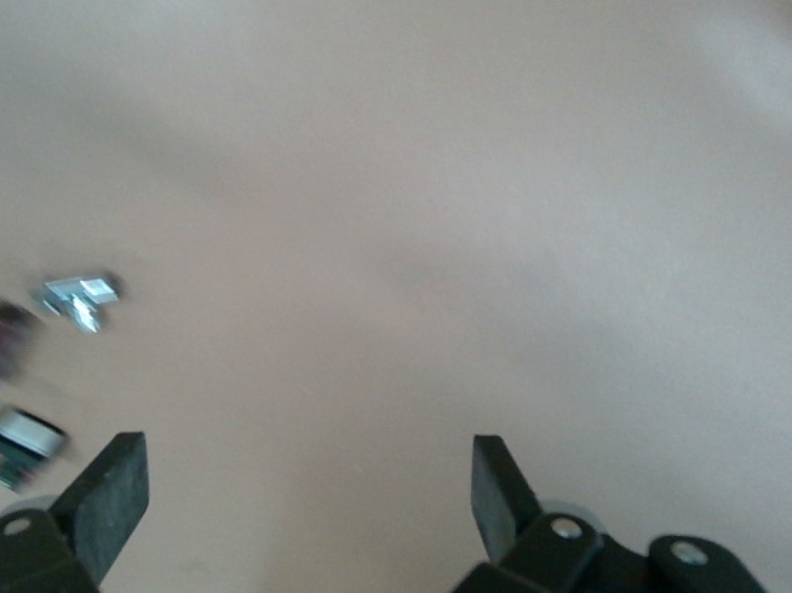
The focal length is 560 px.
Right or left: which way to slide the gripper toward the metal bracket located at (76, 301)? Left
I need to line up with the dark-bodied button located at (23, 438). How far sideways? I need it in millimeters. Left by 239mm
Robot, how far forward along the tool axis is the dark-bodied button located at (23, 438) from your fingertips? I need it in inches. ~10.0in
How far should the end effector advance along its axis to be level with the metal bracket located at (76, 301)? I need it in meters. ~0.244m
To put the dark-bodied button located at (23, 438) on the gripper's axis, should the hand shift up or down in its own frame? Down
